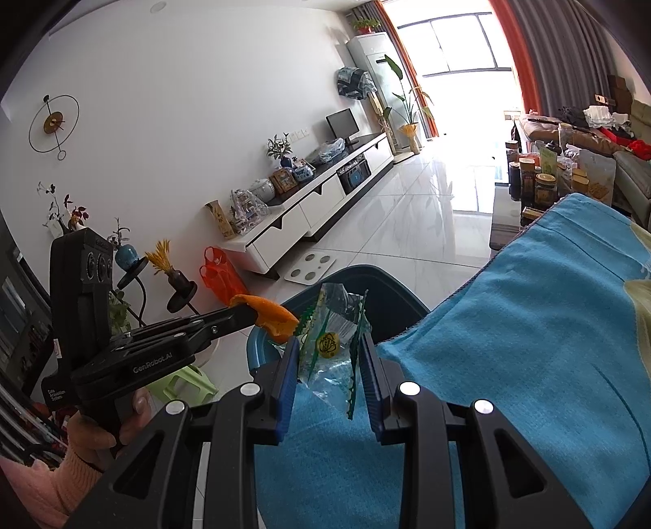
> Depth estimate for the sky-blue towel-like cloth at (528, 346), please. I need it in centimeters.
10.9 cm
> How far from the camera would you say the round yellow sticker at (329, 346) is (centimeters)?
12.0 cm
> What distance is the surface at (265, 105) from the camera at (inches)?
63.5 in
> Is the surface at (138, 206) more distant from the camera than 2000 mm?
nope
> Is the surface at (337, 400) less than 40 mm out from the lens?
nope
